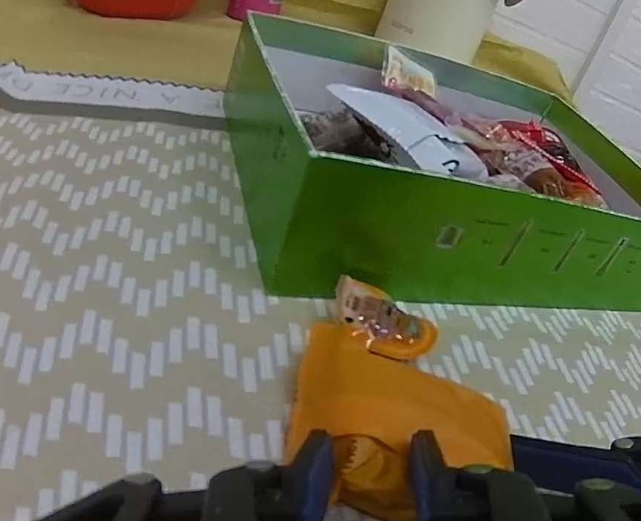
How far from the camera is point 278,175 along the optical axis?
22.9cm

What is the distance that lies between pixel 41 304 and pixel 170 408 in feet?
0.224

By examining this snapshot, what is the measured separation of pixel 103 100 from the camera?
0.339 meters

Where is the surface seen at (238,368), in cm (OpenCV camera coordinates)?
(-3.1, 3.9, 19.9)

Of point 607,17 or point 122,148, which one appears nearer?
point 122,148

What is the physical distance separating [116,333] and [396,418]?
0.109 m

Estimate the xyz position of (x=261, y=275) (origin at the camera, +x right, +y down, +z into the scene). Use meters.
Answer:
(-0.026, 0.006, 0.245)

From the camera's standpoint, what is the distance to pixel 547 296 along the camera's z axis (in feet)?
0.931

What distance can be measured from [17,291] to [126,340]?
5.1 cm

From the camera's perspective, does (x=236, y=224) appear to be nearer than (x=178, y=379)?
No

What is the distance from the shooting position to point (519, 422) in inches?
8.49

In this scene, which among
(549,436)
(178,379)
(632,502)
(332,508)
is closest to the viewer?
(632,502)

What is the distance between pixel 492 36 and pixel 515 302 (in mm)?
599

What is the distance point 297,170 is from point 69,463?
13.0 centimetres

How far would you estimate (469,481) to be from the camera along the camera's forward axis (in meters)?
0.098

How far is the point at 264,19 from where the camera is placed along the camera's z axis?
35.1 centimetres

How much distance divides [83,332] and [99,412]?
3.6 cm

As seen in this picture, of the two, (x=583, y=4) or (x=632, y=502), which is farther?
(x=583, y=4)

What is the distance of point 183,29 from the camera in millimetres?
503

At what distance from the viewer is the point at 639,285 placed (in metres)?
0.301

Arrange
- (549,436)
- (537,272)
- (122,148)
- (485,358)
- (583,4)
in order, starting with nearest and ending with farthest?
(549,436)
(485,358)
(537,272)
(122,148)
(583,4)

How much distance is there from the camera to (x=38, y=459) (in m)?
0.147

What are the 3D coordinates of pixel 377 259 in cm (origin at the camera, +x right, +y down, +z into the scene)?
(2.4, 0.0, 23.6)
